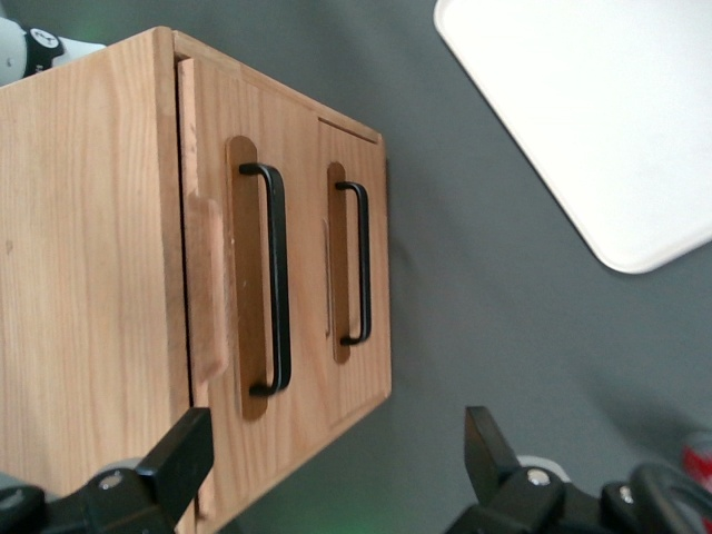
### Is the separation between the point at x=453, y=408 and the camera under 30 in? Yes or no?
Yes.

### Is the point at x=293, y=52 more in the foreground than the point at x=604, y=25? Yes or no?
No.

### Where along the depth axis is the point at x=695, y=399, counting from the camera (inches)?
16.5

